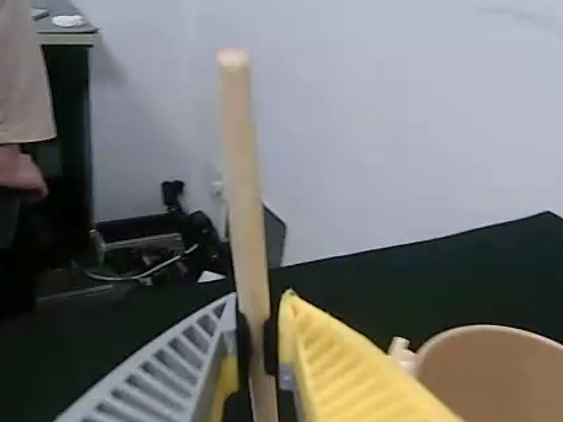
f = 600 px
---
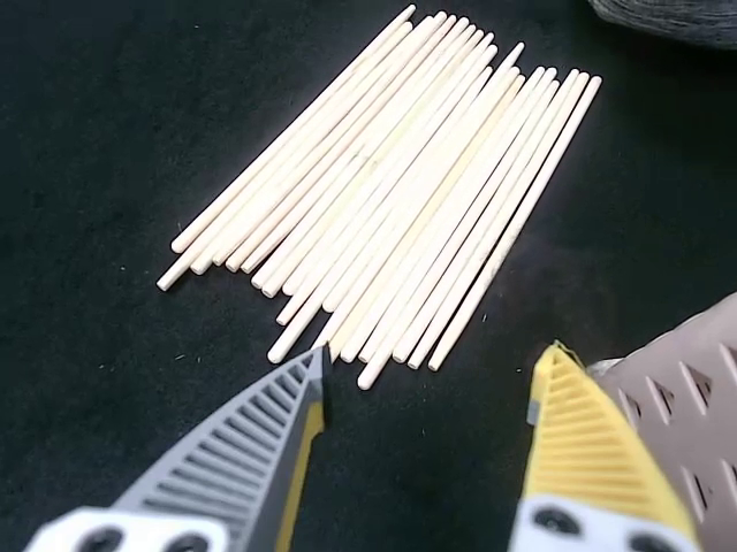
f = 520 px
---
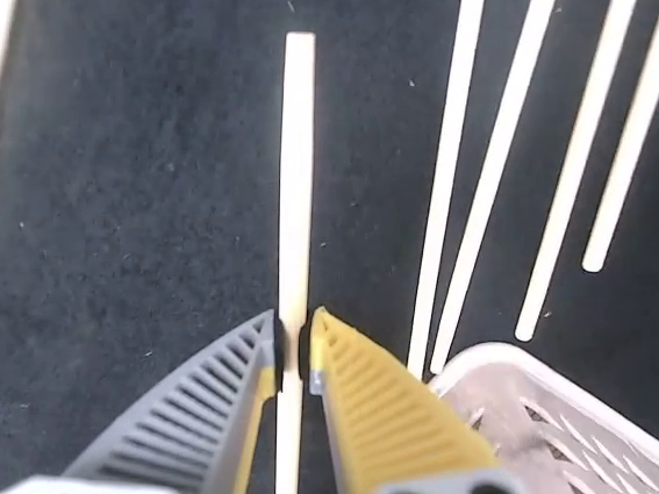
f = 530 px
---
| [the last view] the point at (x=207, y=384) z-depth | 0.10 m |
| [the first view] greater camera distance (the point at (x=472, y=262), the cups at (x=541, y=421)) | the point at (x=472, y=262) |
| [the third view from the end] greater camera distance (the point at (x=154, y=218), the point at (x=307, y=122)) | the point at (x=154, y=218) |
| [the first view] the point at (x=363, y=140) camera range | 1.01 m |
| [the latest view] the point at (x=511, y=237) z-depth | 0.18 m |
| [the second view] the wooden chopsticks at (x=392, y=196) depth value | 0.23 m |
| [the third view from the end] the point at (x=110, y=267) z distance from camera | 1.54 m |
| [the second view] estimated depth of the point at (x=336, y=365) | 0.20 m |
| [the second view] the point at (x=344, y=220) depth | 0.22 m |
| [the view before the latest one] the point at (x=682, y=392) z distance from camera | 0.14 m |
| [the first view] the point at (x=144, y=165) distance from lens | 1.60 m |
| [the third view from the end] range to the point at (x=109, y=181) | 1.59 m |
